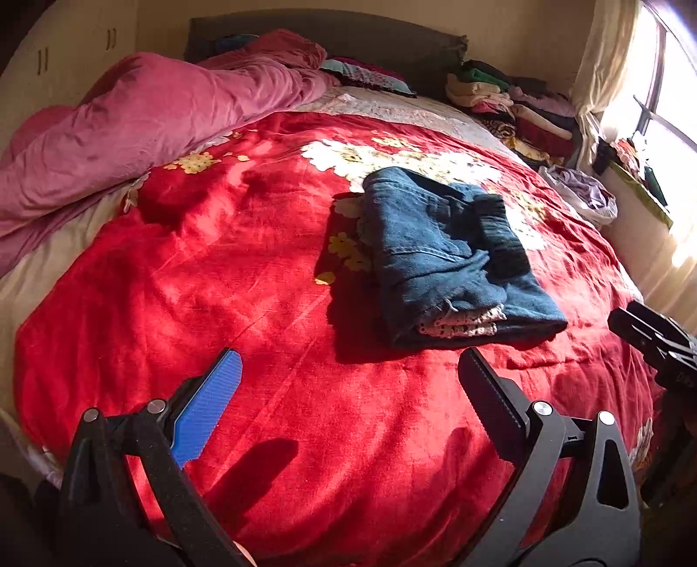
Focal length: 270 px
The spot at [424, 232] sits 0.211 metres from the camera.
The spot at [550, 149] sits 1.259 metres from the camera.
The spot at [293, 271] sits 0.212 metres from the camera.
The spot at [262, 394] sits 0.143 metres from the camera.
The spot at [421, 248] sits 0.192 metres from the camera.
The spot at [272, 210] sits 0.261 metres from the camera.
